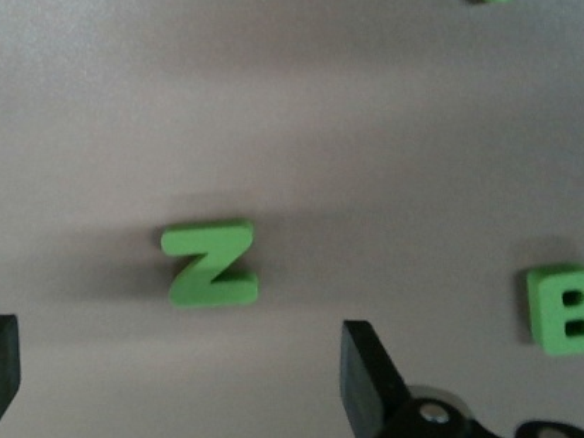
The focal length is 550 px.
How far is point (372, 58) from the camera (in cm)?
18.0
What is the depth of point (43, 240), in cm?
19.9
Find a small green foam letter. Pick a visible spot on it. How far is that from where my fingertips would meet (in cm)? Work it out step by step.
Where the fingertips would meet: at (180, 346), depth ≈ 16.4 cm
Small green foam letter: at (573, 322), depth ≈ 19.5 cm
Forward = object depth - fingertip depth = 19.5 - 16.4 = 3.1 cm
Right of the fingertips ≈ 13.9 cm
Down from the fingertips ≈ 0.4 cm
Distance = √(forward² + right² + down²) = √(3.1² + 13.9² + 0.4²) = 14.2 cm
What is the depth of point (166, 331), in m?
0.20
